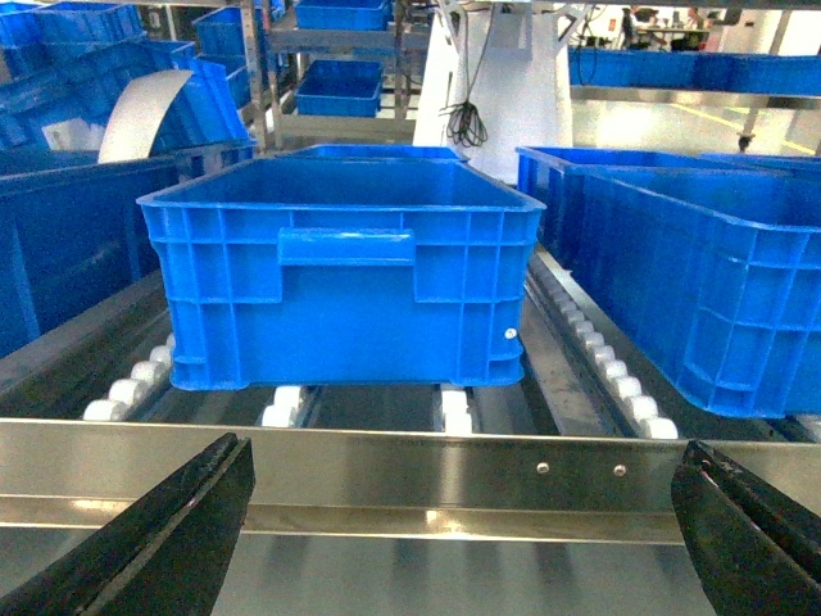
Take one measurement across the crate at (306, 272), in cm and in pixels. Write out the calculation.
True span ~ 29.2 cm
Endpoints: (163, 275), (525, 269)
Span in pixels = sqrt((525 - 163)**2 + (275 - 269)**2) = 362 px
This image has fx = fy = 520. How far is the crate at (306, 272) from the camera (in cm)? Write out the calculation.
Distance = focal length * true span / span in pixels = 520 * 29.2 / 362 = 41.9 cm
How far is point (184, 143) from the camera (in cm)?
85.6
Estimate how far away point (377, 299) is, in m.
0.427
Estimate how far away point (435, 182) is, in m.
0.808
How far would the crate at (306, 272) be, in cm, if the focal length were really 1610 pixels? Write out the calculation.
Distance = focal length * true span / span in pixels = 1610 * 29.2 / 362 = 129.9 cm
